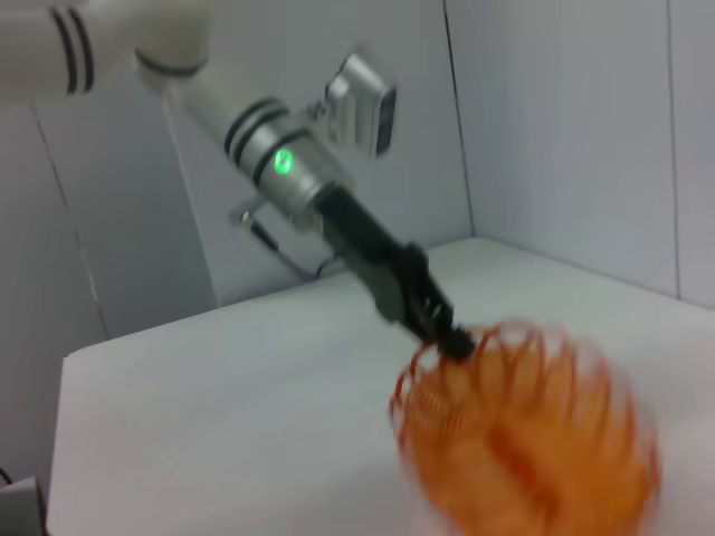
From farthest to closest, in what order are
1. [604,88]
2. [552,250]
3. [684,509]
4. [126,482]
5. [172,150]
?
1. [172,150]
2. [552,250]
3. [604,88]
4. [126,482]
5. [684,509]

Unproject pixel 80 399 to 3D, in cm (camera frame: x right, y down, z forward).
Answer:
(-32.9, 15.0, 79.1)

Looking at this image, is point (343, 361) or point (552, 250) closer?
point (343, 361)

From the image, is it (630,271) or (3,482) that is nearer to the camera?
(630,271)

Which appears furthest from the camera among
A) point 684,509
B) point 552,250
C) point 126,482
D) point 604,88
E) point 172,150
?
point 172,150

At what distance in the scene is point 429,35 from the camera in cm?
100.7

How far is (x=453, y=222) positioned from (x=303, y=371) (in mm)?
462

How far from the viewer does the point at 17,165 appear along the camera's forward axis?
3.728 ft

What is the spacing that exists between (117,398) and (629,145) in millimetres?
626

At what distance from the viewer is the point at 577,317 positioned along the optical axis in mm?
735

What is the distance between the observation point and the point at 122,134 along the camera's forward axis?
46.14 inches

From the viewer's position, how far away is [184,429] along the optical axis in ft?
2.197

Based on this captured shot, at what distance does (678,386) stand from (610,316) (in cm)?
15.8

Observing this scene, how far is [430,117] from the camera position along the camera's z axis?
3.426ft

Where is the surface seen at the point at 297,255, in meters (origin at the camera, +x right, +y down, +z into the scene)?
(-0.103, -0.022, 1.030)

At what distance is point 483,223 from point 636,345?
0.459m

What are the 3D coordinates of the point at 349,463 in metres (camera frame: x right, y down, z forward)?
(-0.013, 0.160, 0.557)

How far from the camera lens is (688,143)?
64.6cm

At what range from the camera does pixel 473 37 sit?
95.1 cm

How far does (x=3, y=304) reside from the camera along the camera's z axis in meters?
1.189

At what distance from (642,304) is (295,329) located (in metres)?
0.412

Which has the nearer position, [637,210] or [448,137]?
[637,210]

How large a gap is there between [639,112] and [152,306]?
35.79 inches
